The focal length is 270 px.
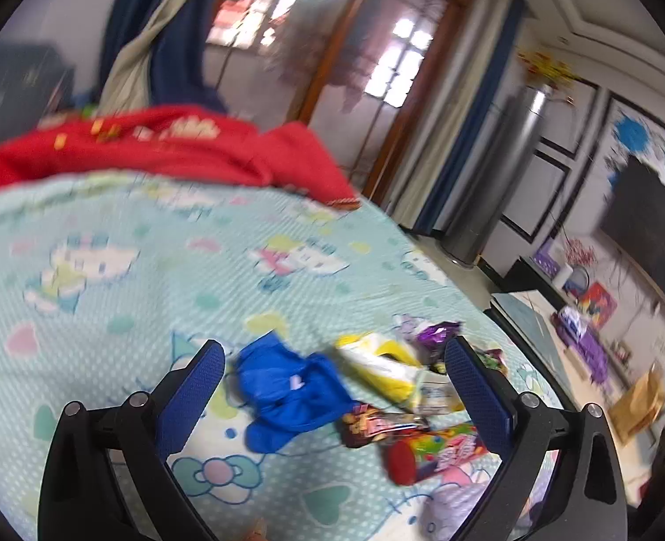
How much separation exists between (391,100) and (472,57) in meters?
0.780

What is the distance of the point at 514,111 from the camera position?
5.409ft

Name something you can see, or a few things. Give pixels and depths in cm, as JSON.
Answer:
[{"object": "flat dark candy wrapper", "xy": [382, 423], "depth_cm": 15.5}]

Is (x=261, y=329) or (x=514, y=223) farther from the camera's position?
(x=514, y=223)

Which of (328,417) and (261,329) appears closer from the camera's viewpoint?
(328,417)

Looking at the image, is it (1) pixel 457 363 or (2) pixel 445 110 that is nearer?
(1) pixel 457 363

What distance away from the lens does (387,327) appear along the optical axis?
0.880 ft

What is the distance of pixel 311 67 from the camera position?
53.10 inches

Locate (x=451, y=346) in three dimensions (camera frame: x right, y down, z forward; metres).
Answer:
(0.049, 0.031, 0.101)

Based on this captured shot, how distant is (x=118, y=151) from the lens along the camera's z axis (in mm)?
262

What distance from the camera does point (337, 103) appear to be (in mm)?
1604

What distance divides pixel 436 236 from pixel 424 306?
2357 mm

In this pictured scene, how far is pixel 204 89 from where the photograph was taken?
1.019 metres

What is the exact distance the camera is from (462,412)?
0.203 m

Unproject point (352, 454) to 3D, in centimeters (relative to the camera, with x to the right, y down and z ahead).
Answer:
(1.3, 11.6, 14.3)

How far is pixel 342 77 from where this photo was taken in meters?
1.481

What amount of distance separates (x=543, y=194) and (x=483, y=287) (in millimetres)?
1023

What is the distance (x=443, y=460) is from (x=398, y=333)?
0.146 meters
